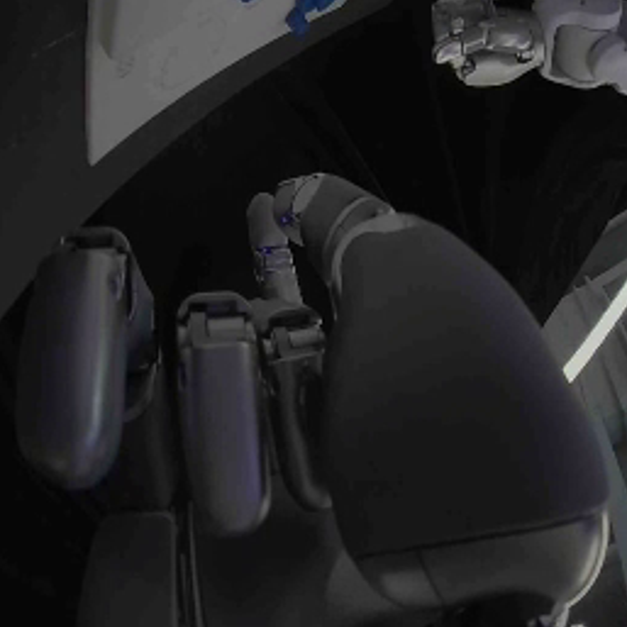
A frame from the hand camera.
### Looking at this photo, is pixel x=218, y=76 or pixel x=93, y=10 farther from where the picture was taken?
pixel x=218, y=76

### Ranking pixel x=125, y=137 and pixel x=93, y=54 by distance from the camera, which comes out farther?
pixel x=125, y=137

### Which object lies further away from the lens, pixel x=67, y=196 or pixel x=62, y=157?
pixel x=67, y=196

